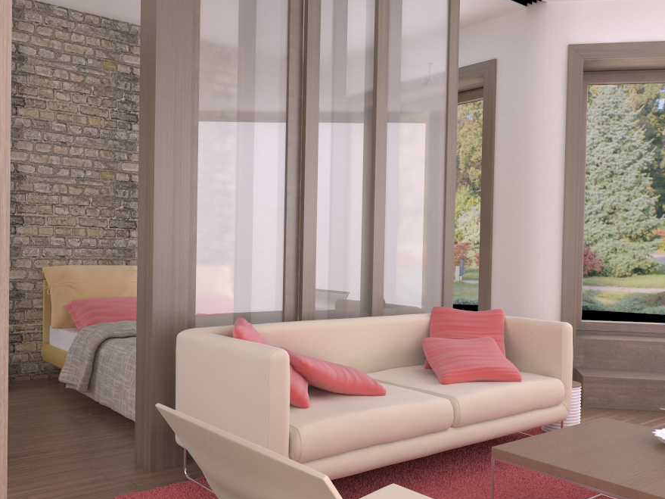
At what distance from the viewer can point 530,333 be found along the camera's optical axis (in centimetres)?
418

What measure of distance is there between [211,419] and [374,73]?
8.26 ft

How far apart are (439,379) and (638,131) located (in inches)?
133

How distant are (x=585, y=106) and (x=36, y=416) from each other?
16.4ft

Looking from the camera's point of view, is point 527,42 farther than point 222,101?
Yes

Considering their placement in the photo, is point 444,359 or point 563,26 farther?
point 563,26

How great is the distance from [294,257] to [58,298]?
259 cm

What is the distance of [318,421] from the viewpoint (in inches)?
112

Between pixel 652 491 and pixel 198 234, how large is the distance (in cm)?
251

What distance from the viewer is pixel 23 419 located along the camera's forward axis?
4.41m

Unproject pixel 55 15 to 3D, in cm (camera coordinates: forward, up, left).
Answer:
(587, 203, 240)

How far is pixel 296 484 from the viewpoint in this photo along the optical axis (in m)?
1.25

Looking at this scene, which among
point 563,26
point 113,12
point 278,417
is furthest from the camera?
point 113,12

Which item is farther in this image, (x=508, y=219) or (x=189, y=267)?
(x=508, y=219)

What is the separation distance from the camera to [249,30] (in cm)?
391

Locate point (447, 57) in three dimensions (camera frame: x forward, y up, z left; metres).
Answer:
(4.85, 1.38, -0.83)

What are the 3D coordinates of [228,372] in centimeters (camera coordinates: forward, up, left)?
(293, -54, 46)

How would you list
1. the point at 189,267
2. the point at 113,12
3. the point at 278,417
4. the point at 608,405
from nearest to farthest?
the point at 278,417 < the point at 189,267 < the point at 608,405 < the point at 113,12

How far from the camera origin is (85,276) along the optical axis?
5821 mm

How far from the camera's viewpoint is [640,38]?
5444 millimetres

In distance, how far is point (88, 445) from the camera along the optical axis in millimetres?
3865

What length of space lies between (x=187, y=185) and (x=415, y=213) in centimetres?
176

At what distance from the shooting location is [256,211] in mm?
3955
